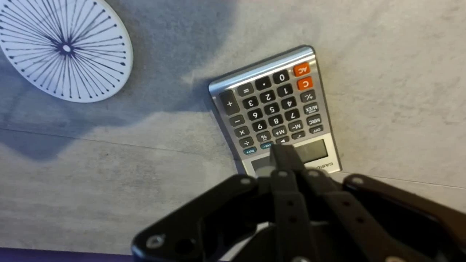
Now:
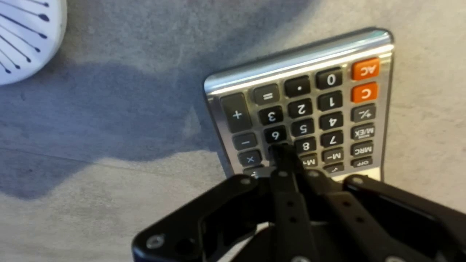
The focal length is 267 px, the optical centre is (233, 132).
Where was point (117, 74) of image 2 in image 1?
[158, 89]
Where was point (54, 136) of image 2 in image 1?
[122, 130]
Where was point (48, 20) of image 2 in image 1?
[124, 65]
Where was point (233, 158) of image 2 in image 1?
[231, 133]
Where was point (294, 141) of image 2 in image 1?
[268, 118]
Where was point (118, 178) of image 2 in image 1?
[160, 157]
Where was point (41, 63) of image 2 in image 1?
[120, 87]
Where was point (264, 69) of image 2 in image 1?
[240, 79]
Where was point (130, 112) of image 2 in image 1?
[166, 112]
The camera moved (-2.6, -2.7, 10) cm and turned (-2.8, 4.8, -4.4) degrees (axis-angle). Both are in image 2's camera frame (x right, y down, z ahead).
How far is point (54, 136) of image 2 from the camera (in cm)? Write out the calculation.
In image 1: (122, 130)
Lens distortion: small
Corrected for the turn = (122, 130) rotated by (2.8, -4.8, 4.4) degrees = (95, 107)
Disparity in x = 95 − 54 = 41 px
Pixels from centre = 95 − 233 = -138 px
Depth = (focal length × move right − pixels from centre × move ahead) / disparity = (267 × (-2.6) − (-138) × 10) / 41 = (-694.2 − (-1380)) / 41 = 685.8 / 41 = 16.7 cm
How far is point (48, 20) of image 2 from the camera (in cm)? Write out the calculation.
In image 1: (124, 65)
Lens distortion: small
Corrected for the turn = (124, 65) rotated by (2.8, -4.8, 4.4) degrees = (101, 39)
Disparity in x = 101 − 48 = 53 px
Pixels from centre = 101 − 233 = -132 px
Depth = (focal length × move right − pixels from centre × move ahead) / disparity = (267 × (-2.6) − (-132) × 10) / 53 = (-694.2 − (-1320)) / 53 = 625.8 / 53 = 11.8 cm
